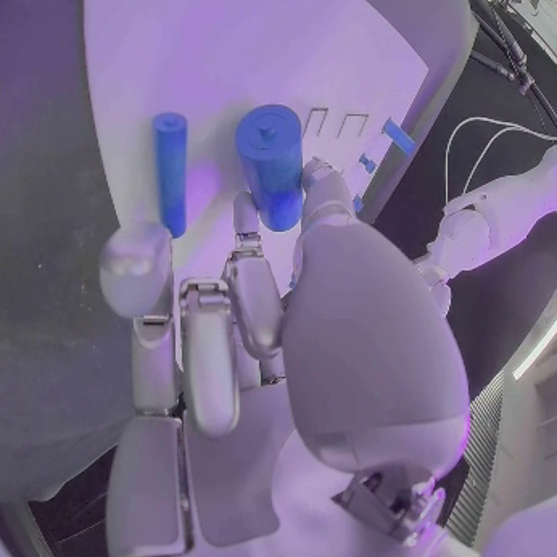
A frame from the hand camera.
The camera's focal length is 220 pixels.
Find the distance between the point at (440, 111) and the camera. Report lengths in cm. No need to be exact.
49 centimeters
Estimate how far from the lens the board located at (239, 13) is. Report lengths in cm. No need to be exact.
6 centimeters
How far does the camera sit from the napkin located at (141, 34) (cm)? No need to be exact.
Not in frame
